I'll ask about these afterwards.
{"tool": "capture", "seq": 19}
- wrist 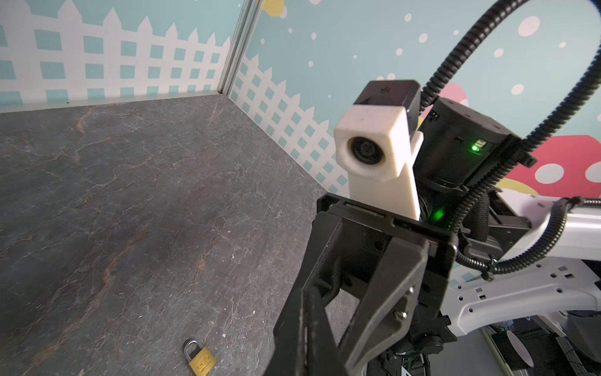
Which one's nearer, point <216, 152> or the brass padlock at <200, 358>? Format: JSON {"estimate": "brass padlock at <200, 358>"}
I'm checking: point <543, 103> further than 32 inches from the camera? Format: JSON {"estimate": false}
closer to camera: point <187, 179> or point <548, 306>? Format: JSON {"estimate": "point <548, 306>"}
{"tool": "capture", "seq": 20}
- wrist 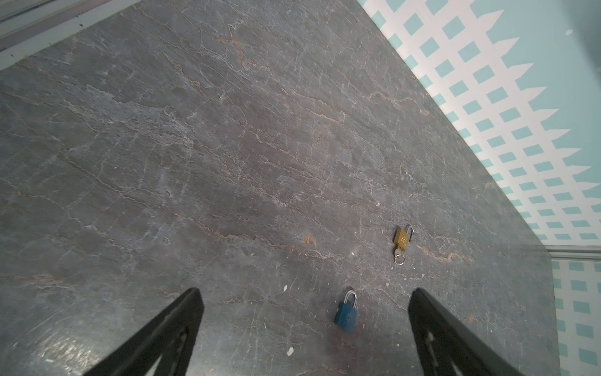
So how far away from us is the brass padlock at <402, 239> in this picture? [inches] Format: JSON {"estimate_in": 13.2}
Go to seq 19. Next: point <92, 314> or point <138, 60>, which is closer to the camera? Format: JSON {"estimate": "point <92, 314>"}
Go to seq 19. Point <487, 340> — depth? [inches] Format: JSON {"estimate_in": 24.9}
